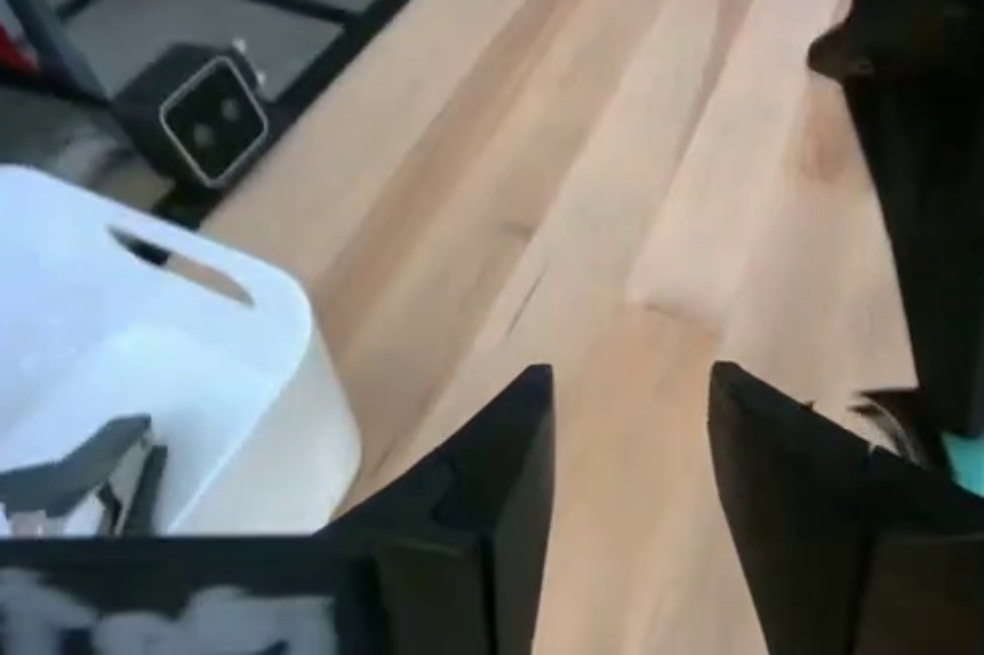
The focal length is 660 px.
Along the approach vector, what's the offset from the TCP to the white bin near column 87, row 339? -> Something like 12.5 centimeters.
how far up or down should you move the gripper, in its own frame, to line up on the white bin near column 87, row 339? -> Move the gripper 4.6 centimeters down.
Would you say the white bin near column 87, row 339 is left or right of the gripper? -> Left.
